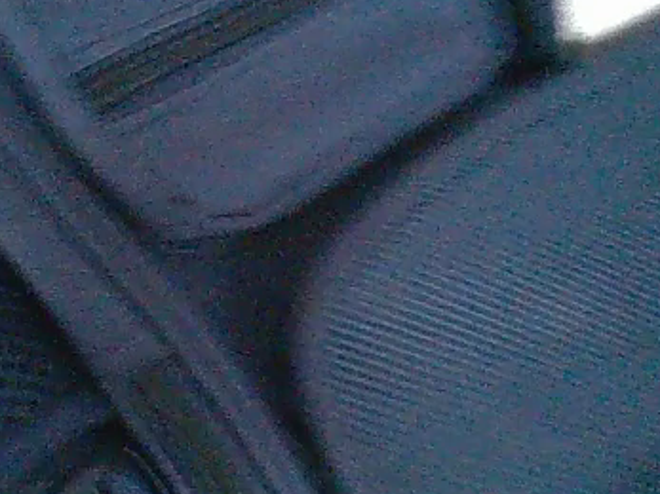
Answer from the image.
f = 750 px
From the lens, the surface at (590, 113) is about 7.9in away.
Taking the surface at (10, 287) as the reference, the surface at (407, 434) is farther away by 0.8in.
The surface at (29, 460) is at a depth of 4.9in.
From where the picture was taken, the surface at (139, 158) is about 5.7in away.
